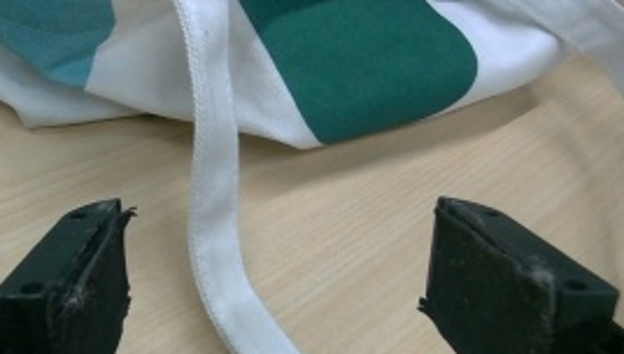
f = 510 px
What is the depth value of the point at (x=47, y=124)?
0.179 meters

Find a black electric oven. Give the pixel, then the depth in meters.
I can't find the black electric oven in this picture.

